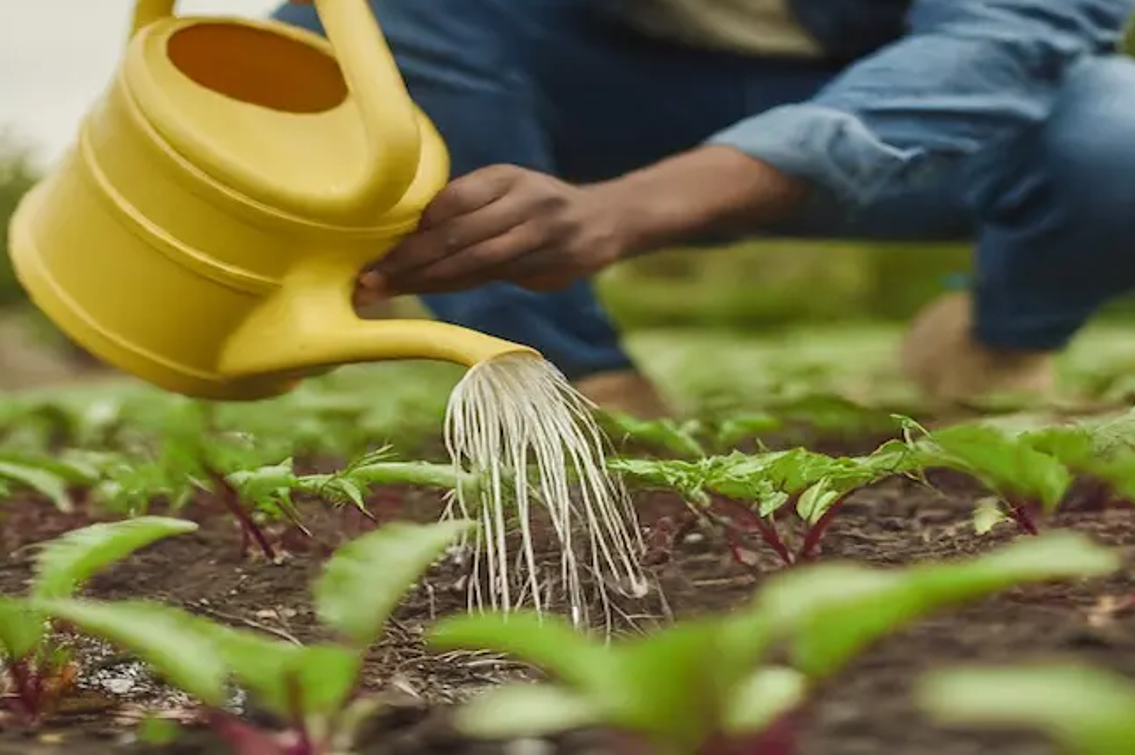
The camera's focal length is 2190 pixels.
**What's the depth of the green leaf seen at (908, 595) in this frame, in metres? Just the number.**
0.8

**What's the distance from my viewpoint to the watering can handle seen at (346, 46), in metres? Just the number.**
1.3

**In this picture, how far from the camera is the yellow watering can, in metres? Just the number.**
1.3

